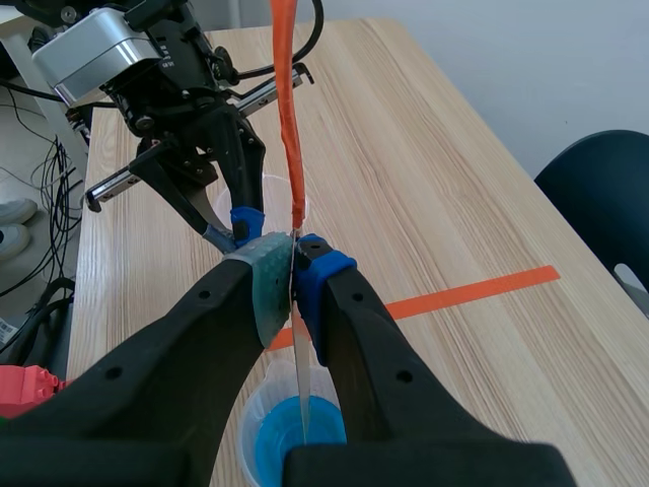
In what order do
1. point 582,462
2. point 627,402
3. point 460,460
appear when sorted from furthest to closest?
point 627,402 > point 582,462 > point 460,460

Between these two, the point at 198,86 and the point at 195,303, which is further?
the point at 198,86

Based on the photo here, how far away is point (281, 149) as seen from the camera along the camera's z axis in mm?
574

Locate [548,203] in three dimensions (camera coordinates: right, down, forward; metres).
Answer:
(0.294, -0.051, 0.533)

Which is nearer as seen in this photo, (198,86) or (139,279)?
(198,86)

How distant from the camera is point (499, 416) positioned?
0.368 meters

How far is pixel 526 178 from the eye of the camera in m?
0.562

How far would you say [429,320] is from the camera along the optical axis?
424 millimetres

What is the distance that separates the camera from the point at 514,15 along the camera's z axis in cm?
83.6

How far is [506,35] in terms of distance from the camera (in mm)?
868

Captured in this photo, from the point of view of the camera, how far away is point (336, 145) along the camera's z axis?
23.01 inches

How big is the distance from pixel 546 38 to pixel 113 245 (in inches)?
36.05

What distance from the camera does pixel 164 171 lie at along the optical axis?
22.8 cm

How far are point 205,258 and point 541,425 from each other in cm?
38.4

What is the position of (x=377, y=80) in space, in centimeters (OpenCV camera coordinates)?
(8.2, -28.1, 69.2)

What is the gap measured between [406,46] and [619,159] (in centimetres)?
43.8

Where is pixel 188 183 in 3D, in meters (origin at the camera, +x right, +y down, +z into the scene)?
(-0.090, -0.037, 0.250)

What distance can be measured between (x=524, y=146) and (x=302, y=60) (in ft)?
2.083

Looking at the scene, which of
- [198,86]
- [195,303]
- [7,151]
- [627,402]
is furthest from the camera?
[7,151]

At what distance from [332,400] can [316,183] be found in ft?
0.932

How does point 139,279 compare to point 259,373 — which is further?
point 139,279

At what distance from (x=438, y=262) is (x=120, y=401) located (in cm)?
44.0

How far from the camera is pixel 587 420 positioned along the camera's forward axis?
36.9 centimetres
